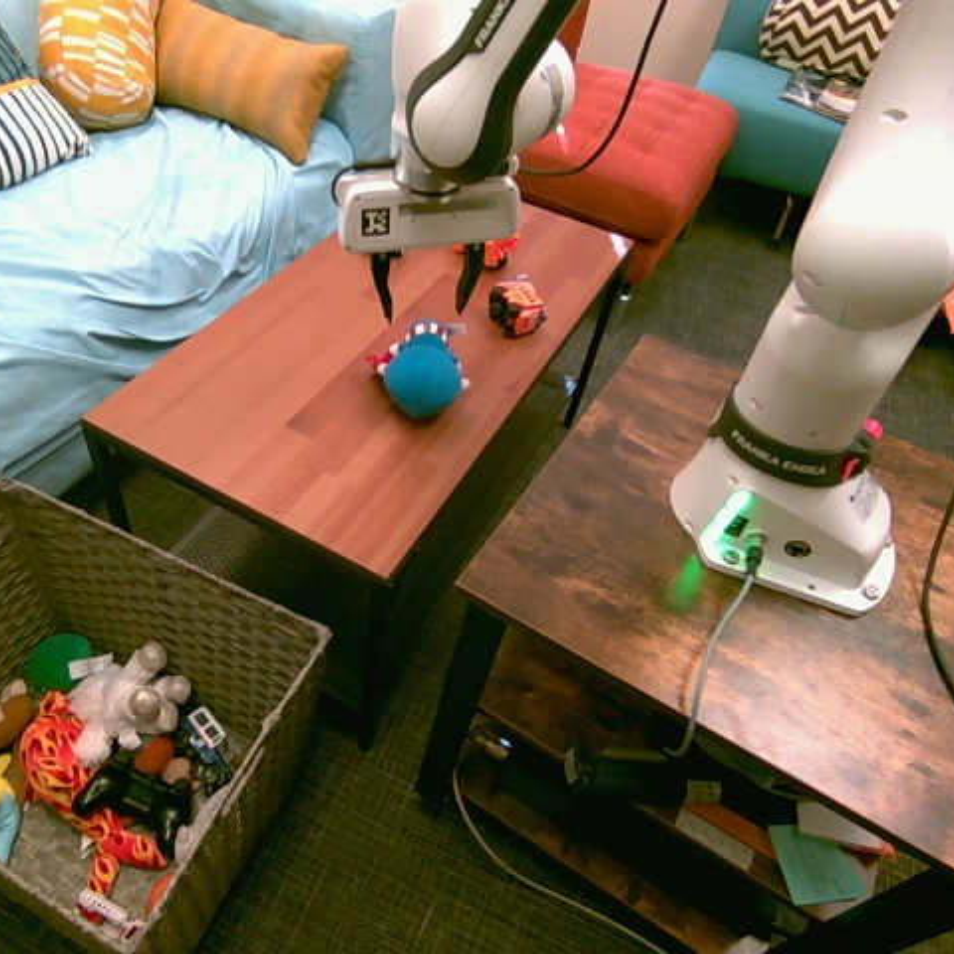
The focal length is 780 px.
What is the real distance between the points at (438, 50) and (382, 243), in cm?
20.1
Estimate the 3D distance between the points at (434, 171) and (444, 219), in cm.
17.4
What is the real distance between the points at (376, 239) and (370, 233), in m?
0.010
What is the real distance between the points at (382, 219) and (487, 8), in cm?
27.2
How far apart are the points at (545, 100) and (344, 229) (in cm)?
24.7
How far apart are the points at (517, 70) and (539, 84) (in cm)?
8.2
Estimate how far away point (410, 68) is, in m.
0.717
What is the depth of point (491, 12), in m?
0.577
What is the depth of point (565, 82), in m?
0.689
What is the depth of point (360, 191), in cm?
80.2
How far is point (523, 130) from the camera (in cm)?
66.0
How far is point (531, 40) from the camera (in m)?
0.574
